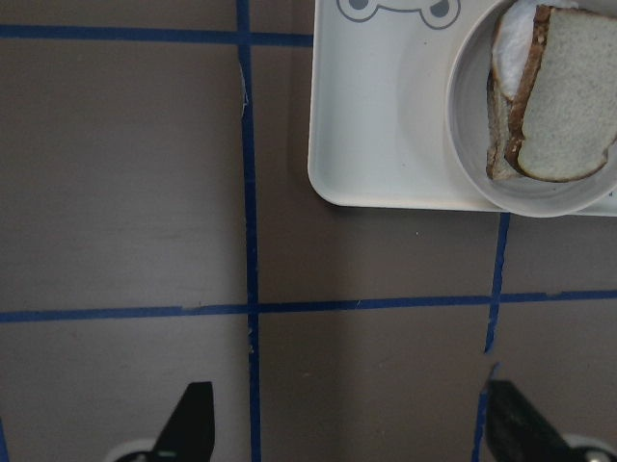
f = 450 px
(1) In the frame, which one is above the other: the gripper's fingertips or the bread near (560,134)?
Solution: The bread near (560,134)
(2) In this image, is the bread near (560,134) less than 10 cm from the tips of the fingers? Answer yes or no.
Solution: No
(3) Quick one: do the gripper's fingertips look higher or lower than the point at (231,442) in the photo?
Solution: Higher
